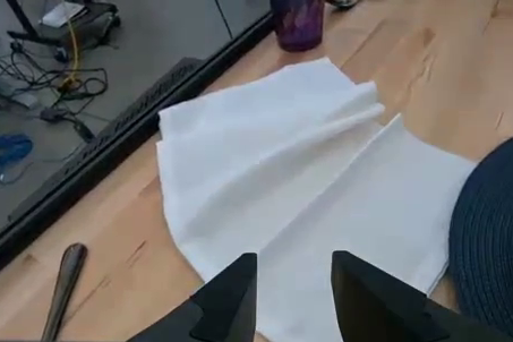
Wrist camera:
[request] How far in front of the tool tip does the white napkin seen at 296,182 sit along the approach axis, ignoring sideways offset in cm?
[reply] 23.4
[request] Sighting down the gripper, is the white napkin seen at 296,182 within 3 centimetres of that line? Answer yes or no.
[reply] no
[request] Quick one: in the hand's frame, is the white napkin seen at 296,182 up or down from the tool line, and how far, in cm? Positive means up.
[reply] -4.0
